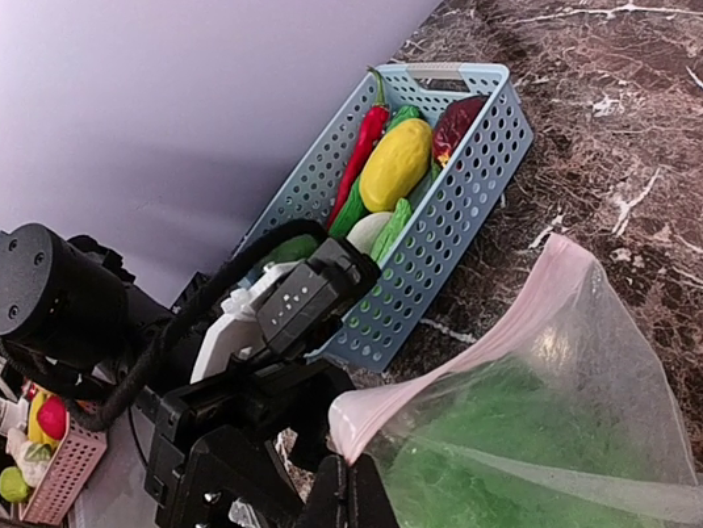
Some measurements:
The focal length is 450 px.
- the surface at 55,36 distance from viewpoint: 18.4 in.
- nearer of the surface at 166,505 and the surface at 509,268: The surface at 166,505.
- the surface at 164,188 observed depth: 25.1 in.
- real distance the surface at 166,505 to the surface at 389,135: 15.5 in.
- the surface at 389,135 depth from viewpoint: 18.0 in.
